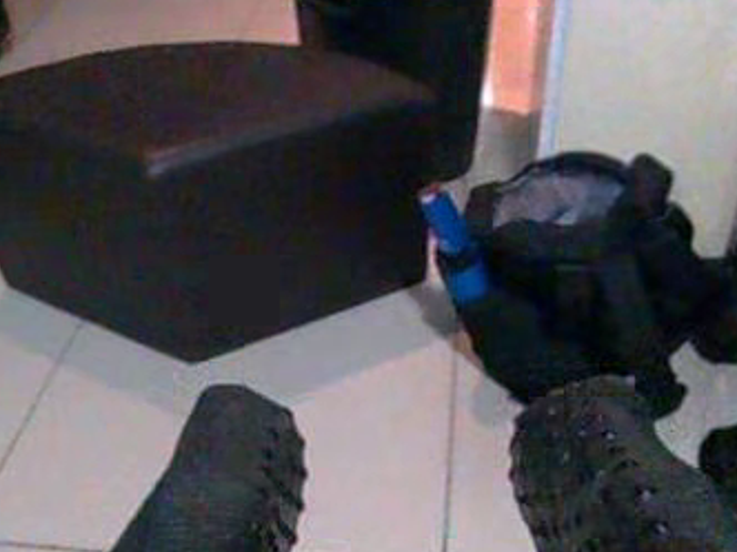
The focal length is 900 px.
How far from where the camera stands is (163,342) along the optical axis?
118.7 centimetres

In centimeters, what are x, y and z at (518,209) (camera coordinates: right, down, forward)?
(18.0, -7.9, 110.9)

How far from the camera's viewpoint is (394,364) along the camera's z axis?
3.873 ft

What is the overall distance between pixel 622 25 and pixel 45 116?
70.3 cm

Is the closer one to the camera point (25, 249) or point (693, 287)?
point (693, 287)

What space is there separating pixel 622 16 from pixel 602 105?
11.4cm

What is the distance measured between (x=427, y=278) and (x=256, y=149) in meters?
0.382

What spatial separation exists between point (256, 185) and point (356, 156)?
134 mm

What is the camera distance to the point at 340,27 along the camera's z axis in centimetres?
133.3

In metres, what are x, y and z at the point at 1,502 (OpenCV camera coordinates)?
(-0.426, 0.262, 1.017)

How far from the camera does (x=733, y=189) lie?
1232mm

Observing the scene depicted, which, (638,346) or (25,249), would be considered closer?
(638,346)

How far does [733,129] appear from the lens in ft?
3.873

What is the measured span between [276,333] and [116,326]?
0.219m

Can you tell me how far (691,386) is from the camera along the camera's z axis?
3.746ft

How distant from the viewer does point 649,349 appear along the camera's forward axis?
98.0 centimetres

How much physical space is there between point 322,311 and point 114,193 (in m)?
0.333

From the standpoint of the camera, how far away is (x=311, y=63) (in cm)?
118.3

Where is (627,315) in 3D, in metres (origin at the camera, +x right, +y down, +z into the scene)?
(0.273, 0.043, 0.962)

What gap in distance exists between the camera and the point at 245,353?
3.968ft
